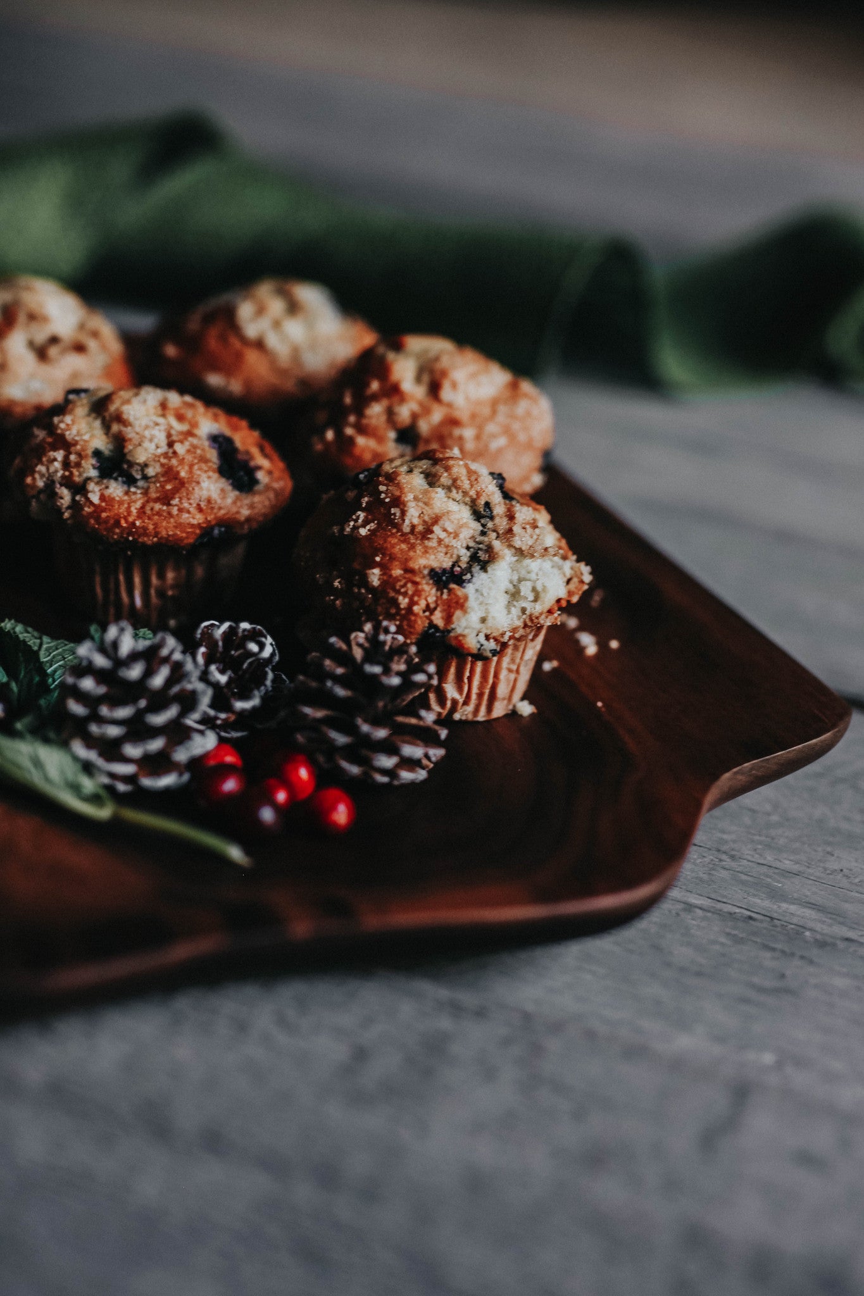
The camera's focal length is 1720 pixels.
grip width for the blueberry muffin located at 442,573 (cm)	7.7
grip width for the leaf stem (cm)	0.5
the blueberry muffin located at 442,573 / the cluster of red berry located at 268,791 distance (cm)	9.1
